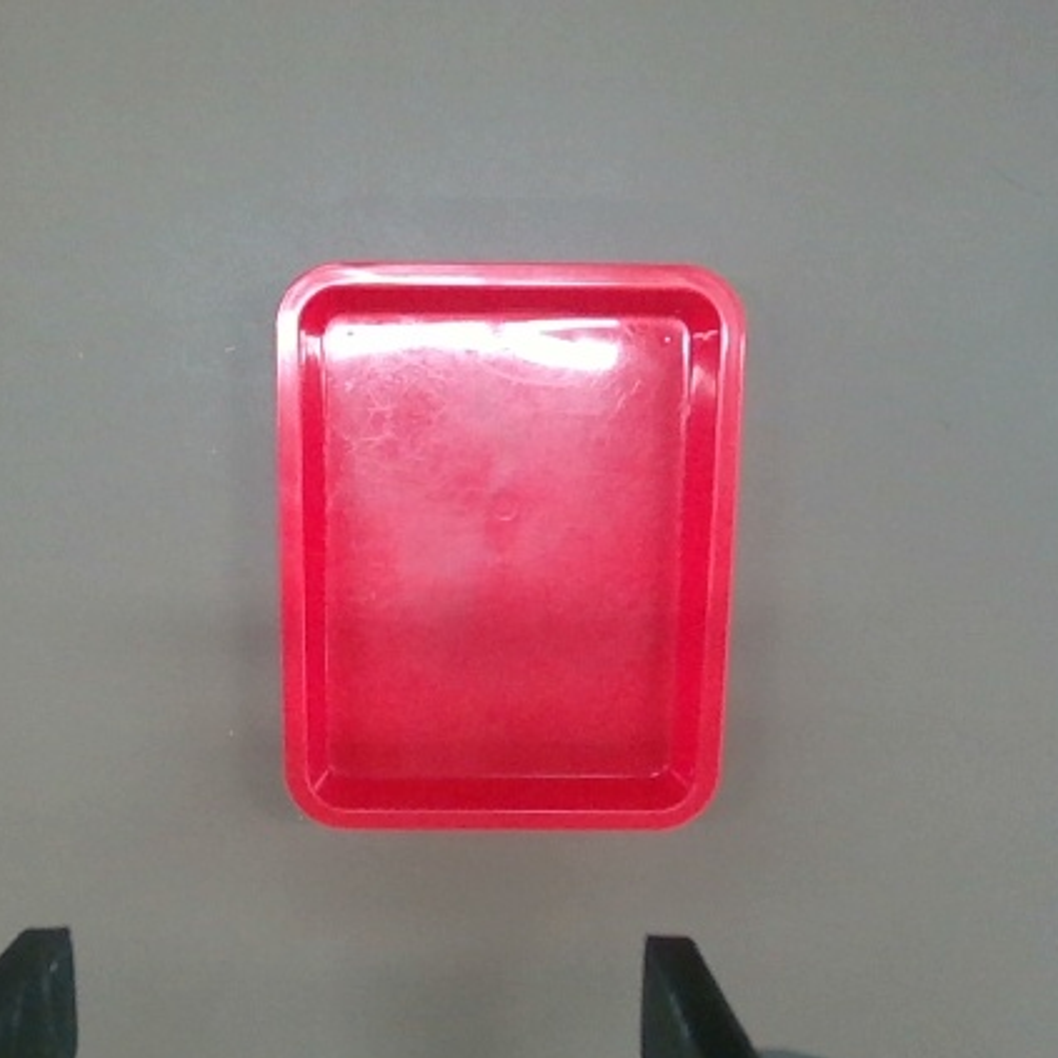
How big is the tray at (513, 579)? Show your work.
Real size ≈ 33.0 cm
Edge pixels: (510, 266), (510, 829)
Apparent size = 829 - 266 = 563 px
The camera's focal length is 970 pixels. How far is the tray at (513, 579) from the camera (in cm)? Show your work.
Depth = focal length · real size / apparent size = 970 · 33.0 / 563 = 56.9 cm
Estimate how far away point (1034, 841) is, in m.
0.626
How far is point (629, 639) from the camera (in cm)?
60.2
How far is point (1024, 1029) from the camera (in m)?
0.649
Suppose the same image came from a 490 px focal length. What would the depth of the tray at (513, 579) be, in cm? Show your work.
Depth = focal length · real size / apparent size = 490 · 33.0 / 563 = 28.7 cm
